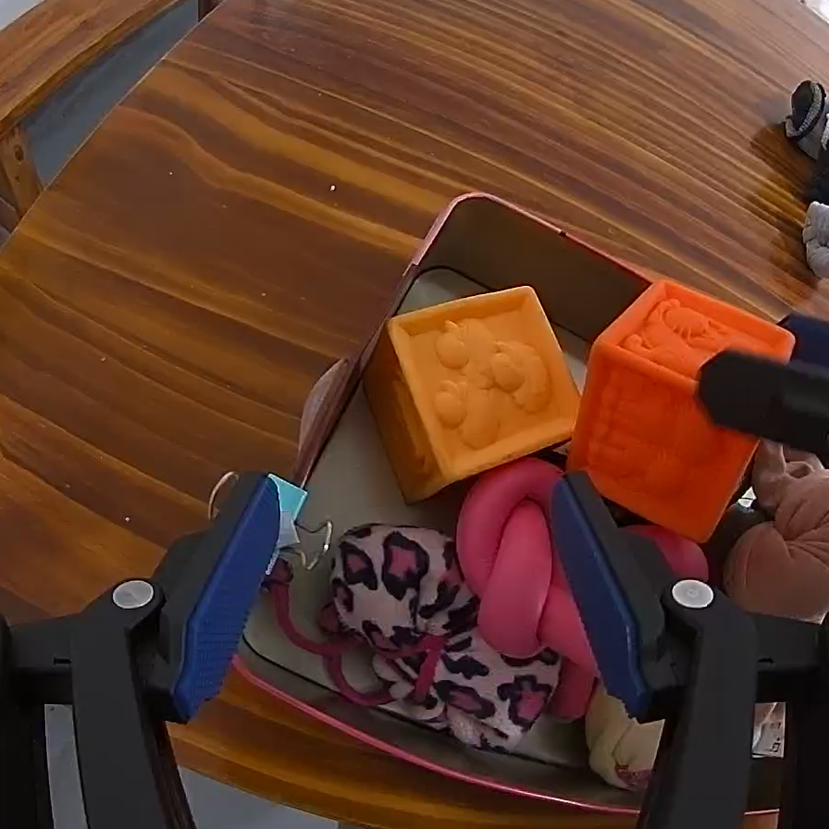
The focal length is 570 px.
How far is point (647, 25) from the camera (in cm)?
37.8
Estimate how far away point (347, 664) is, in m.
0.163
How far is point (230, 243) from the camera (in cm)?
22.0
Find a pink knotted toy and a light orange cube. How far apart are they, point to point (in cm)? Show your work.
Pink knotted toy: pixel (505, 550), depth ~ 15.2 cm
Light orange cube: pixel (469, 388), depth ~ 16.1 cm
Difference across the image ~ 4.7 cm
Depth difference = 16.1 - 15.2 = 0.9 cm
Total distance = sqrt(difference across the image**2 + depth difference**2) = sqrt(4.7**2 + 0.9**2) = 4.8 cm
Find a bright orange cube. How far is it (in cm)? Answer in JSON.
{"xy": [649, 446], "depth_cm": 14.8}
